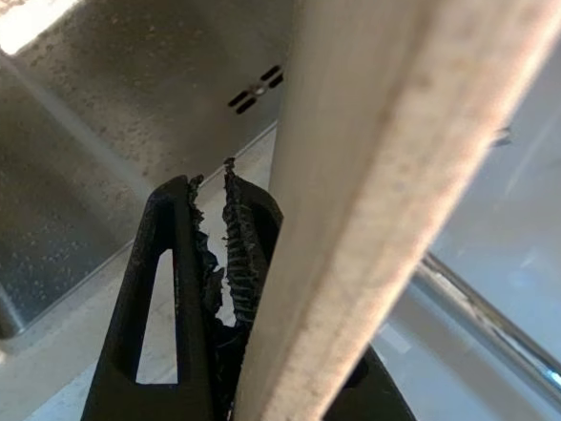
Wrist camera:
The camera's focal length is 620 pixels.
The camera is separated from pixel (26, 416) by 442 millimetres.
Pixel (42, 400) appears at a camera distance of 444 millimetres.
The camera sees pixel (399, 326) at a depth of 485 millimetres.
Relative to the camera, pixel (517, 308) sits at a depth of 499 millimetres.
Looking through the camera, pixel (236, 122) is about 459 millimetres away.
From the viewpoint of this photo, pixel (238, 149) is 450 millimetres away.
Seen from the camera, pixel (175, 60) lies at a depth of 477 millimetres.
